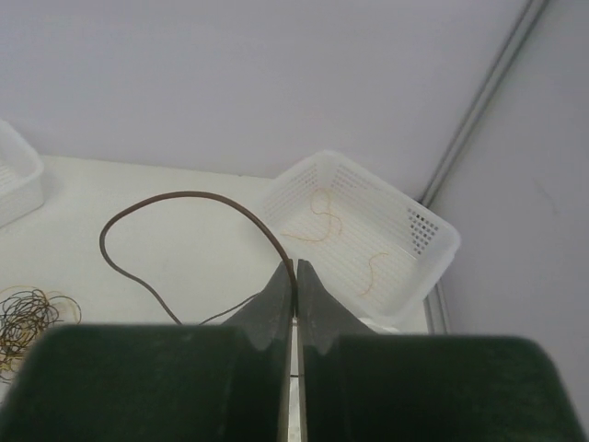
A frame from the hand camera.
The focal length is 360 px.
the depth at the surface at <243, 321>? That's 81 mm.
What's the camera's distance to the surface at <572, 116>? Its depth is about 475 mm.
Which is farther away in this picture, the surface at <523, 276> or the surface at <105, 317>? The surface at <105, 317> is the more distant one.
